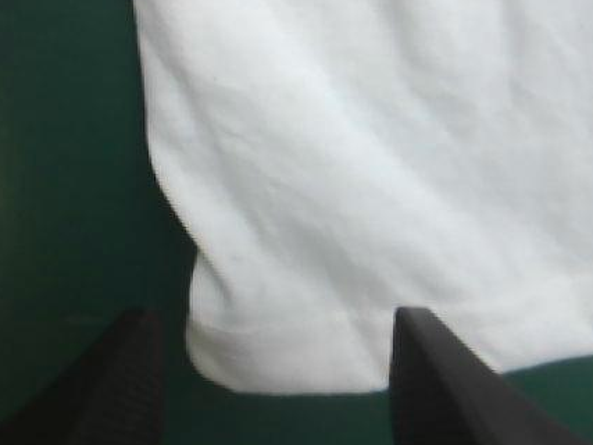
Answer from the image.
[INFO] the point at [322, 49] depth (from camera): 6.1 inches
[INFO] camera-to-point at [93, 362] distance: 3.8 inches
[INFO] the point at [304, 398] depth value: 7.3 inches
[INFO] viewer distance to the point at [161, 17]: 5.8 inches
[INFO] depth at the point at [497, 67]: 6.5 inches
